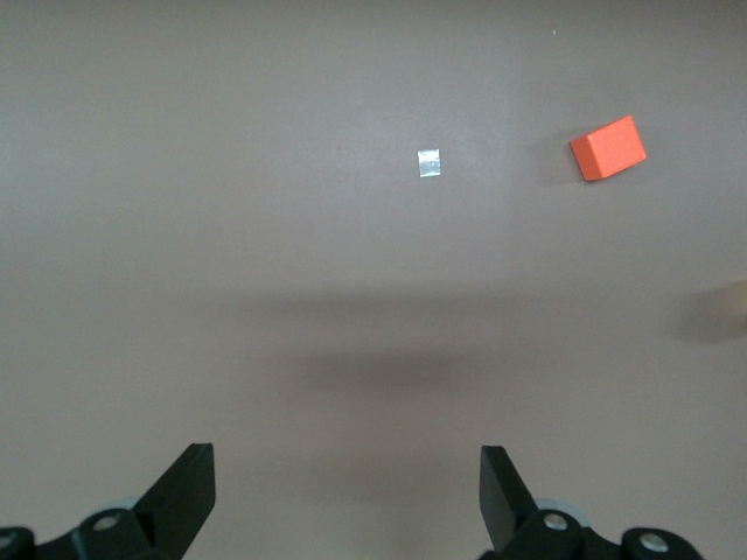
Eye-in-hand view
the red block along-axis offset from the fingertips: 32.4cm
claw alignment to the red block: right by 25.3cm; up by 17.5cm
